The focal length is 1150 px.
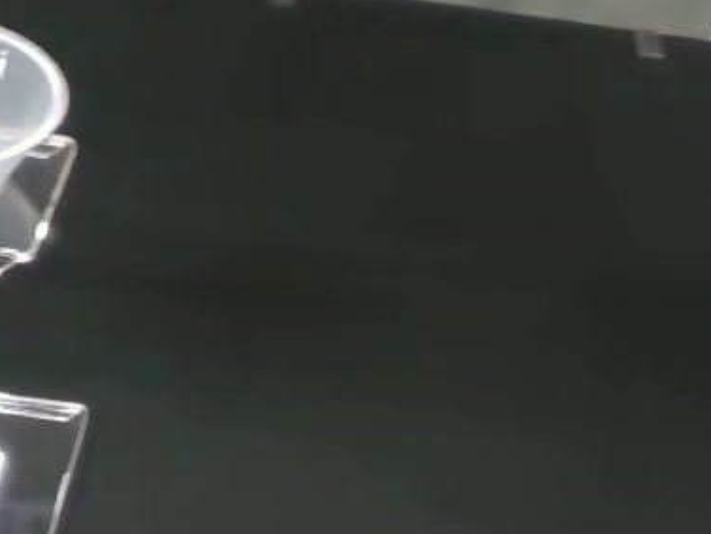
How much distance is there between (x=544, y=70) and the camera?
2.995 ft

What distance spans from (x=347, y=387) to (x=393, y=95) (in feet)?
0.994

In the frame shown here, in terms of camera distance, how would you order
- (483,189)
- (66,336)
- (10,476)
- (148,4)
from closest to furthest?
(10,476), (66,336), (483,189), (148,4)

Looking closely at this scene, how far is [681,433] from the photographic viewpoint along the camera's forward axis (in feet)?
2.086

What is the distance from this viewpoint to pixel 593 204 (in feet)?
2.582

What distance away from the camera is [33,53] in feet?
1.409

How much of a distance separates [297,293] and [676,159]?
326 millimetres

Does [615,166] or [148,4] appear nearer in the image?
[615,166]

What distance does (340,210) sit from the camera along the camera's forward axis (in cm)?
74.3

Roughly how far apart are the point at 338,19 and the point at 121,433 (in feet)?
1.517

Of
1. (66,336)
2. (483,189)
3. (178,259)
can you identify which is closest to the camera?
(66,336)

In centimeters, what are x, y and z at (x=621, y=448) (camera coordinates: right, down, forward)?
(14.2, 9.7, 62.0)

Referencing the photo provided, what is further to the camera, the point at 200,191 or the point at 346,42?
the point at 346,42

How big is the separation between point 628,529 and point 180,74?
0.458 meters

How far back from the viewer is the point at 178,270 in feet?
2.218

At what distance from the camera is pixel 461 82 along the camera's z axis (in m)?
0.883

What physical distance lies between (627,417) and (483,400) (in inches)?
3.15

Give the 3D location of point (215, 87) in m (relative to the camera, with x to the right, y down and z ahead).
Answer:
(-0.100, -0.128, 0.831)

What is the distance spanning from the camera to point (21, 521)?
52.6cm

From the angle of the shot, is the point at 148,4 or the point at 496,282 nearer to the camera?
the point at 496,282

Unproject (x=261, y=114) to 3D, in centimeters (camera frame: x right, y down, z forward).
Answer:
(-6.6, -10.7, 81.4)

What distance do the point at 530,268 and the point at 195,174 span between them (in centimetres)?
22.3

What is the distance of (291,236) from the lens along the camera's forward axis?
0.714m
